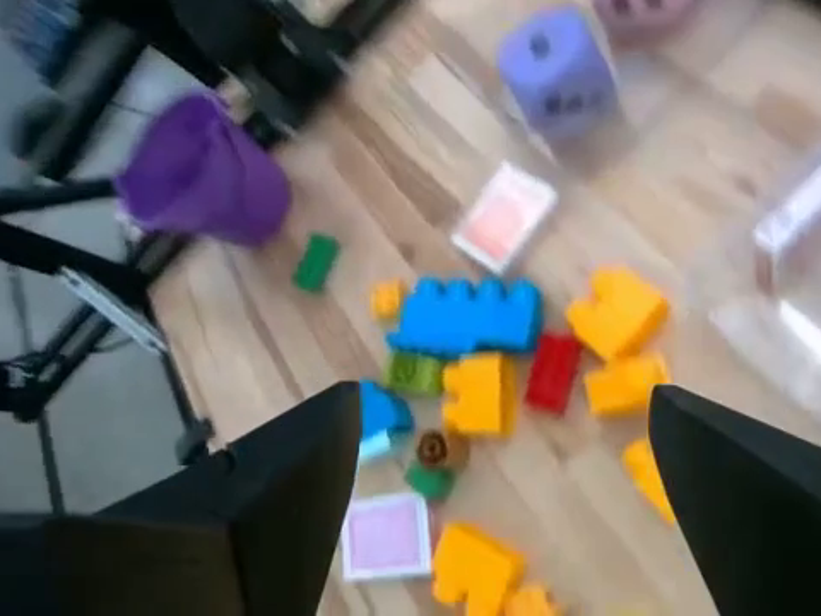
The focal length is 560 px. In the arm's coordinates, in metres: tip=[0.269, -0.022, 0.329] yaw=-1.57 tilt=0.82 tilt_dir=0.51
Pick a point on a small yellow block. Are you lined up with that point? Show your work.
Small yellow block: at (620, 384)
Where the gripper would land if lowered vertically: (695, 475)
Error right in the image: about -0.042 m
Error up in the image: about 0.065 m
Image right, in the arm's axes = (cos(yaw), sin(yaw)) = (cos(-1.57), sin(-1.57)) = (0.001, -1.000)
Image up, in the arm's axes = (-sin(yaw), cos(yaw)) = (1.000, 0.001)
Move = error right * image right + error up * image up = -0.042 * (0.001, -1.000) + 0.065 * (1.000, 0.001) = (0.065, 0.042) m
Target = tip + move = (0.269, -0.022) + (0.065, 0.042) = (0.334, 0.020) m
Distance to move = sqrt(0.065^2 + 0.042^2) = 0.077 m
Lined up (within 0.02 m)? 0.077 >= 0.02, so no
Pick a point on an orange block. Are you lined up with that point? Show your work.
Orange block: at (616, 317)
Where the gripper would land if lowered vertically: (695, 475)
Error right in the image: about -0.040 m
Error up in the image: about 0.117 m
Image right, in the arm's axes = (cos(yaw), sin(yaw)) = (cos(-1.57), sin(-1.57)) = (0.001, -1.000)
Image up, in the arm's axes = (-sin(yaw), cos(yaw)) = (1.000, 0.001)
Move = error right * image right + error up * image up = -0.040 * (0.001, -1.000) + 0.117 * (1.000, 0.001) = (0.117, 0.040) m
Target = tip + move = (0.269, -0.022) + (0.117, 0.040) = (0.386, 0.018) m
Distance to move = sqrt(0.117^2 + 0.040^2) = 0.124 m
Lined up (within 0.02 m)? 0.124 >= 0.02, so no
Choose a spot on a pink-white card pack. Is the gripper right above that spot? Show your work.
Pink-white card pack: at (383, 533)
Where the gripper would land if lowered vertically: (695, 475)
Error right in the image: about -0.256 m
Error up in the image: about -0.044 m
Image right, in the arm's axes = (cos(yaw), sin(yaw)) = (cos(-1.57), sin(-1.57)) = (0.001, -1.000)
Image up, in the arm's axes = (-sin(yaw), cos(yaw)) = (1.000, 0.001)
Move = error right * image right + error up * image up = -0.256 * (0.001, -1.000) + (-0.044) * (1.000, 0.001) = (-0.044, 0.256) m
Target = tip + move = (0.269, -0.022) + (-0.044, 0.256) = (0.225, 0.234) m
Distance to move = sqrt((-0.044)^2 + 0.256^2) = 0.260 m
Lined up (within 0.02 m)? 0.260 >= 0.02, so no
